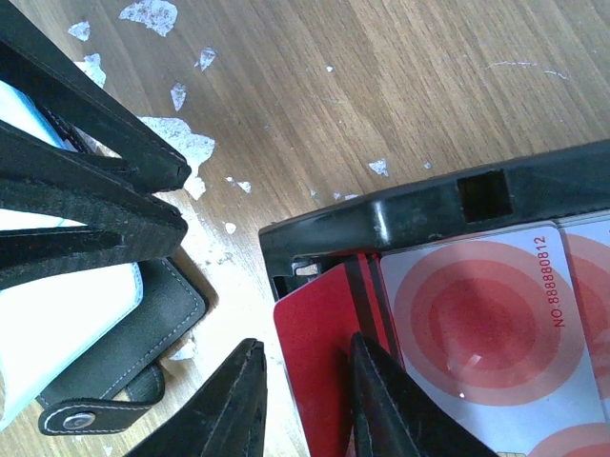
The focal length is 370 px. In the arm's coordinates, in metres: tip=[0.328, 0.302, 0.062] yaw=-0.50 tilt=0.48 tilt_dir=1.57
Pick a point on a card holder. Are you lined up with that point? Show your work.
Card holder: pixel (77, 402)
Where the gripper would land: (308, 358)
Gap right in the image: about -0.083 m
Gap up in the image: about -0.027 m
Image right, in the arm's axes = (cos(yaw), sin(yaw)) = (cos(-0.50), sin(-0.50)) = (0.878, -0.479)
Image up, in the arm's axes = (-sin(yaw), cos(yaw)) = (0.479, 0.878)
Move = gap right * image right + gap up * image up = -0.083 * (0.878, -0.479) + (-0.027) * (0.479, 0.878) = (-0.086, 0.016) m
New position = tip + move = (0.328, 0.302) + (-0.086, 0.016) = (0.242, 0.318) m
Length of the move = sqrt((-0.086)^2 + 0.016^2) = 0.087 m
Lined up (within 0.02 m)? 0.087 >= 0.02, so no
